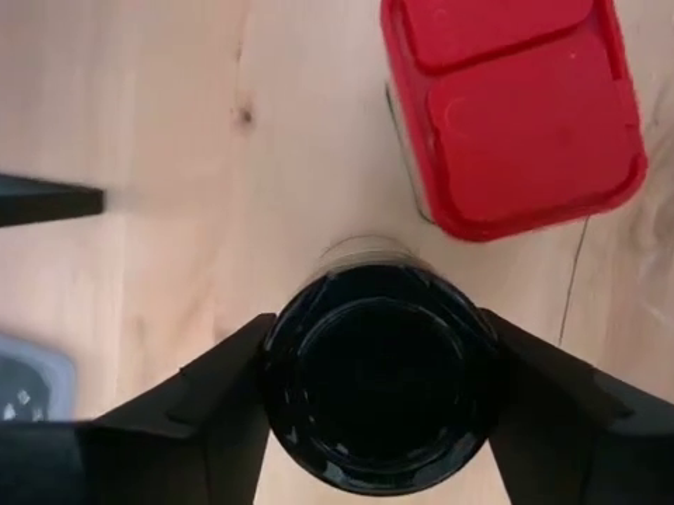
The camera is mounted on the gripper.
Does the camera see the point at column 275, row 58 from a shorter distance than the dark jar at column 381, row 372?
no

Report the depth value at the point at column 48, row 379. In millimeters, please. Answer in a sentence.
Looking through the camera, the point at column 48, row 379 is about 205 mm away.

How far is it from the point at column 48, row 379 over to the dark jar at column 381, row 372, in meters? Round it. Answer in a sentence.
The distance of the point at column 48, row 379 from the dark jar at column 381, row 372 is about 0.19 m.

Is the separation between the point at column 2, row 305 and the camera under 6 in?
no

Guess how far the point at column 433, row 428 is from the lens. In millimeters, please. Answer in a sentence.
The point at column 433, row 428 sits 83 mm from the camera.

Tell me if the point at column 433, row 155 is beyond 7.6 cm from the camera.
yes

